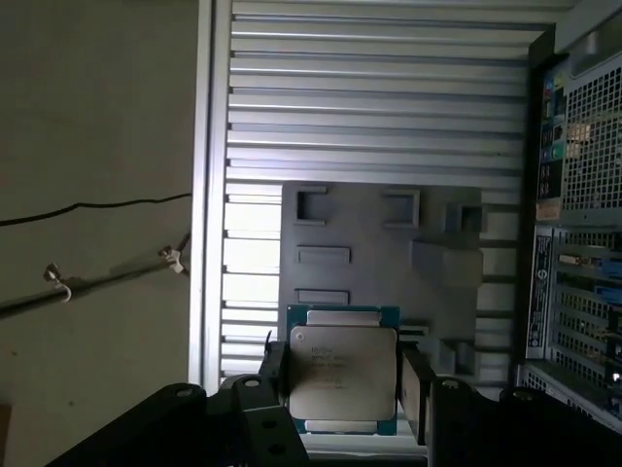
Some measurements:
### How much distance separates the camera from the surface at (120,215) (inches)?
~50 inches

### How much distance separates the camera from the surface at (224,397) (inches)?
~5 inches

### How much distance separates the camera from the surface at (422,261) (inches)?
~15 inches

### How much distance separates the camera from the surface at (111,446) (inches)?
~3 inches

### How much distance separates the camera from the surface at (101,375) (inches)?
~51 inches

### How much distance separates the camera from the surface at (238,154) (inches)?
~17 inches

